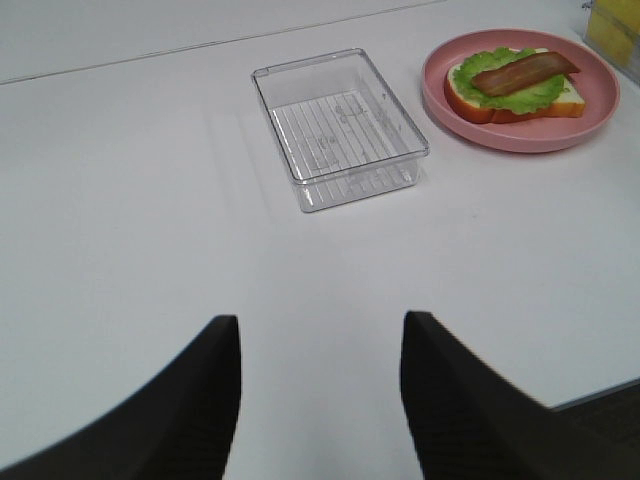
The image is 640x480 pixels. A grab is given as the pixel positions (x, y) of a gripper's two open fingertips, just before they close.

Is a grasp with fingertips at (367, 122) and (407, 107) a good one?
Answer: Yes

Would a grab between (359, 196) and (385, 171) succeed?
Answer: No

